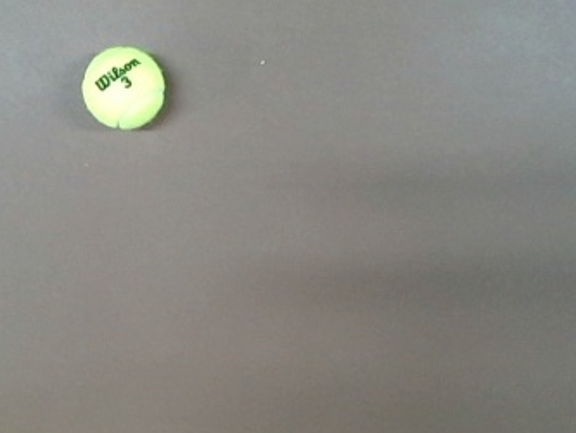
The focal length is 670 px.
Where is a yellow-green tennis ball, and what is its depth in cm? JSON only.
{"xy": [121, 84], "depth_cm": 54.1}
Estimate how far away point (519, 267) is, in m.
0.63
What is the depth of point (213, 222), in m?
0.62
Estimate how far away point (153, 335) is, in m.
0.65
